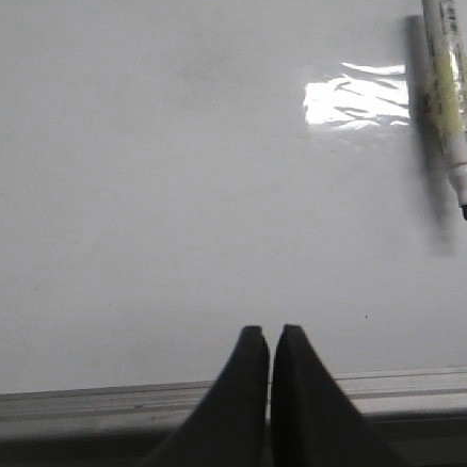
To center the gripper on the white marker located at column 451, row 92, go left or right?
Right
Up or down, going by the wrist camera, to point the end effector at the white marker located at column 451, row 92?
Up
